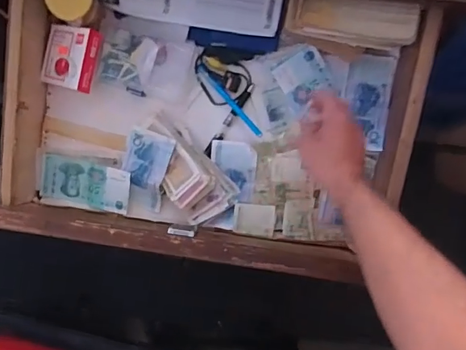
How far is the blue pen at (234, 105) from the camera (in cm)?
64.7
